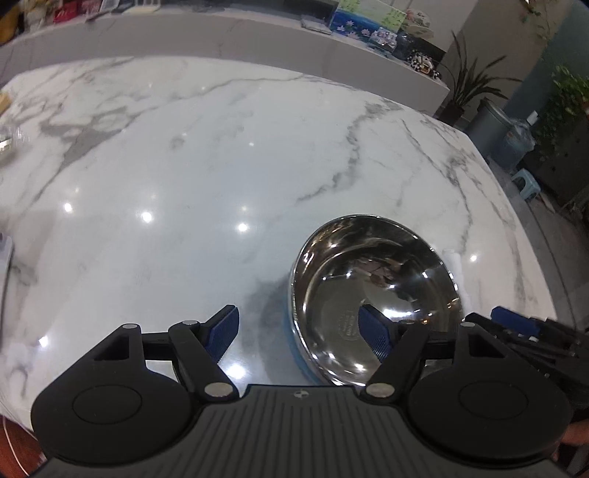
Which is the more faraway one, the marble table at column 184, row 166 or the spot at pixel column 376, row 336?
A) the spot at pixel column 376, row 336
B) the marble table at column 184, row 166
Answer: B) the marble table at column 184, row 166
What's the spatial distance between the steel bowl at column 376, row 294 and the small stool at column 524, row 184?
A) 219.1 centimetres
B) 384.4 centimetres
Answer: A) 219.1 centimetres
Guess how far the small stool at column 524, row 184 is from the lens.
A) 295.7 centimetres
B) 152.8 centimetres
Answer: B) 152.8 centimetres
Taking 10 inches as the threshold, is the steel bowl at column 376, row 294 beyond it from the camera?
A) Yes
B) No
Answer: B) No
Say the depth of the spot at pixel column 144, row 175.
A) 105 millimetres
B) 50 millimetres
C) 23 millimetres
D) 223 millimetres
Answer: D) 223 millimetres
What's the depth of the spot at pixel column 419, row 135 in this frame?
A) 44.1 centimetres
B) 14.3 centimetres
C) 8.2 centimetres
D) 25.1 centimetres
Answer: A) 44.1 centimetres
